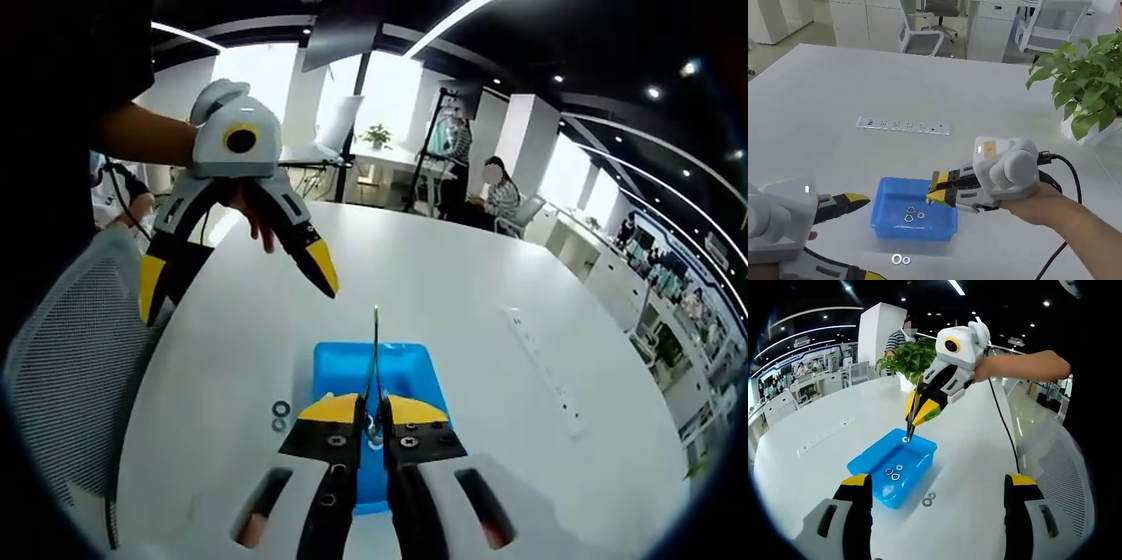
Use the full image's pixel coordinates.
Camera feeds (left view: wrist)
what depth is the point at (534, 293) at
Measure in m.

It's 0.546 m away.

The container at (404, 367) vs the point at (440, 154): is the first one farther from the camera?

no

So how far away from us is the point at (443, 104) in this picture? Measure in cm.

Roughly 149.8 cm from the viewpoint.

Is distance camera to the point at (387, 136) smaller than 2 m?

no

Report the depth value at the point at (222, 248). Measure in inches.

Depth: 16.4 in.

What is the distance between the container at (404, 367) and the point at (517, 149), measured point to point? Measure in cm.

It's about 429.8 cm.

